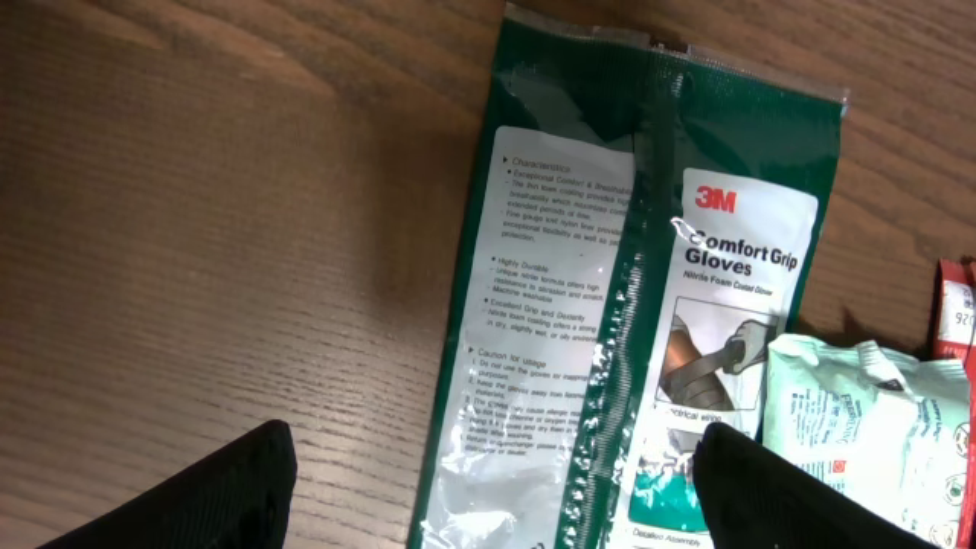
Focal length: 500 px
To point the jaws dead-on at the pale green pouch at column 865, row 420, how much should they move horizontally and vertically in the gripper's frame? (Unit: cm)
right by 13.9 centimetres, down by 5.6 centimetres
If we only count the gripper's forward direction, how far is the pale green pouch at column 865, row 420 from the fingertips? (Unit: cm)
around 6.9 centimetres
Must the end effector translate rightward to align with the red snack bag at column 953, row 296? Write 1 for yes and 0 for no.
1
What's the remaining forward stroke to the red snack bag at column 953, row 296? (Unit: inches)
around 4.2 inches
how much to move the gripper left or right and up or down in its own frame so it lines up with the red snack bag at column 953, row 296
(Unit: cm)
right by 19.0 centimetres, down by 2.4 centimetres
